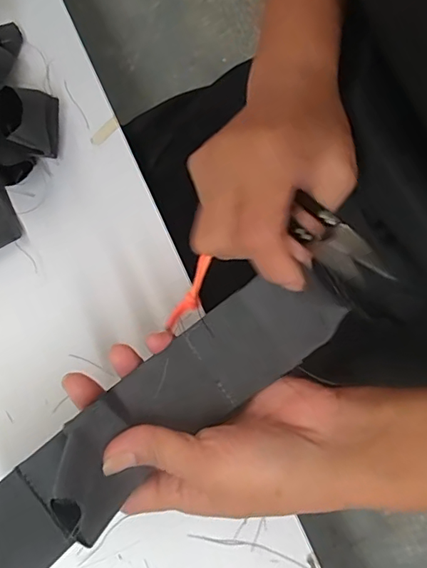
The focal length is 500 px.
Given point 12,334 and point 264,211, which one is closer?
point 264,211

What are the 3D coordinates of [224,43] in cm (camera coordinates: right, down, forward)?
(2.3, -65.8, 134.0)

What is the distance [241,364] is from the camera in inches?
9.77

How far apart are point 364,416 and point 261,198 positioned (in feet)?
0.35

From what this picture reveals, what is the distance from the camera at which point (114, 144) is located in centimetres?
37.4

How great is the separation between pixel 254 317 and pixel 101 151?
0.655 ft

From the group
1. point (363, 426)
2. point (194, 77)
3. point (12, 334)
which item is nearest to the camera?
point (363, 426)

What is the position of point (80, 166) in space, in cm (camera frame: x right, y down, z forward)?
(-10.2, -9.0, 36.4)

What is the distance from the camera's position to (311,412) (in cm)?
22.8

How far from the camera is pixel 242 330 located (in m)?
0.25

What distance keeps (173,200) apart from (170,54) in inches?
40.64

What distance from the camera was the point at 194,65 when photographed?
1.28 metres

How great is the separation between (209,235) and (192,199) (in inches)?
8.12

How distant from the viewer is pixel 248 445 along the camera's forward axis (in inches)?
8.68

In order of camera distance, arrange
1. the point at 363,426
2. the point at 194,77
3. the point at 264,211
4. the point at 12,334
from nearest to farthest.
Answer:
the point at 264,211 < the point at 363,426 < the point at 12,334 < the point at 194,77

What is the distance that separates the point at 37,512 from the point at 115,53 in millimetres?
1277

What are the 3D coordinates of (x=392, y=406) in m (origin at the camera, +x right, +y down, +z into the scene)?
(0.077, 0.053, 0.237)

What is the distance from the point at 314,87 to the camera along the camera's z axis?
237 millimetres

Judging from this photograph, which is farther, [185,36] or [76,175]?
[185,36]

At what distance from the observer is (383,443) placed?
228 mm

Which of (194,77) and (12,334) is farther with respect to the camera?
(194,77)

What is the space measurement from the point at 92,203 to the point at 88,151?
4.2 centimetres

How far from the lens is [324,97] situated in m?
0.24
